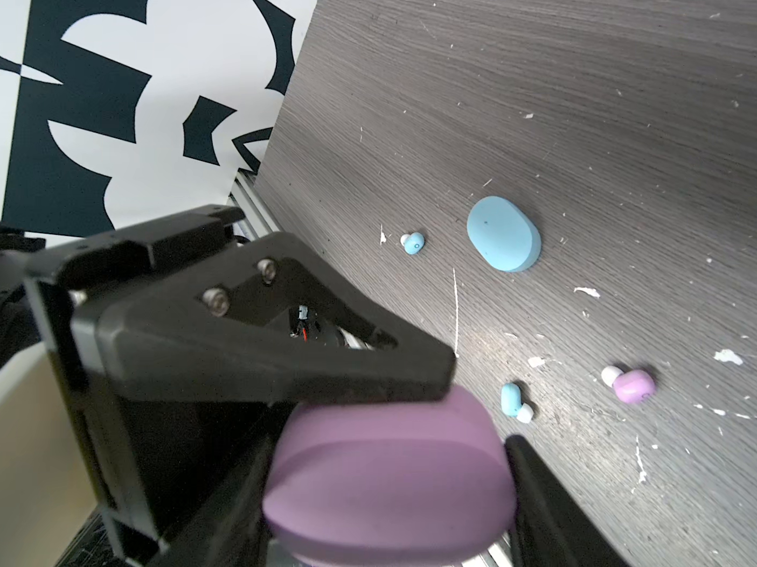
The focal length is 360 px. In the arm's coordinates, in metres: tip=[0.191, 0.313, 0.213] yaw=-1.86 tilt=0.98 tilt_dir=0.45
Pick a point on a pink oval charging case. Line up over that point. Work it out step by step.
Pink oval charging case: at (387, 485)
Spot straight below the gripper: (395, 453)
Error right in the image: about 0.011 m, after correcting for the viewing angle (in raw pixels, the point is left of the landing spot)
Error up in the image: about -0.001 m
Image right, in the arm's axes = (cos(yaw), sin(yaw)) = (cos(-1.86), sin(-1.86)) = (-0.285, -0.958)
Image up, in the arm's axes = (-sin(yaw), cos(yaw)) = (0.958, -0.285)
Move = error right * image right + error up * image up = 0.011 * (-0.285, -0.958) + (-0.001) * (0.958, -0.285) = (-0.004, -0.010) m
Goal = tip + move = (0.191, 0.313) + (-0.004, -0.010) = (0.187, 0.303) m
Length of the move = sqrt((-0.004)^2 + (-0.010)^2) = 0.011 m
Lined up before the move (within 0.02 m)? 0.011 < 0.02, so yes
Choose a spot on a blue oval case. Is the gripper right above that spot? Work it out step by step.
Blue oval case: at (502, 234)
Spot straight below the gripper: (395, 453)
Error right in the image: about -0.058 m, after correcting for the viewing angle (in raw pixels, the point is right of the landing spot)
Error up in the image: about 0.092 m
Image right, in the arm's axes = (cos(yaw), sin(yaw)) = (cos(-1.86), sin(-1.86)) = (-0.285, -0.958)
Image up, in the arm's axes = (-sin(yaw), cos(yaw)) = (0.958, -0.285)
Move = error right * image right + error up * image up = -0.058 * (-0.285, -0.958) + 0.092 * (0.958, -0.285) = (0.105, 0.029) m
Goal = tip + move = (0.191, 0.313) + (0.105, 0.029) = (0.296, 0.342) m
Length of the move = sqrt(0.105^2 + 0.029^2) = 0.109 m
Lined up (within 0.02 m)? 0.109 >= 0.02, so no
